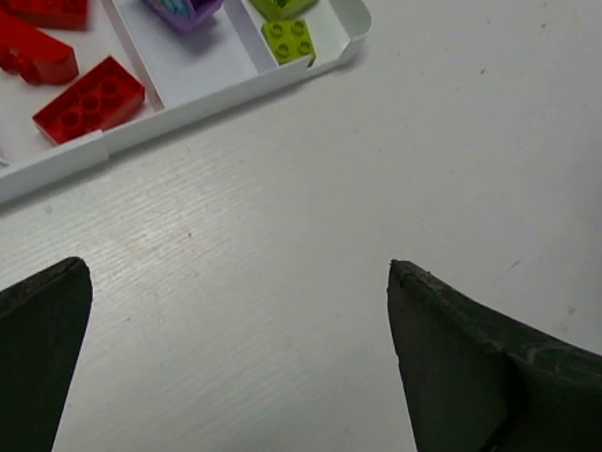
Which side of the image should the white tray near (204, 73) move toward to become horizontally centred?
Answer: right
Looking at the picture, would you say the red lego near (107, 96) is left or right of the white tray near (204, 73)?
Answer: left
Does the red lego near (107, 96) have a width larger than 9 cm? Reply YES or NO.
Answer: NO
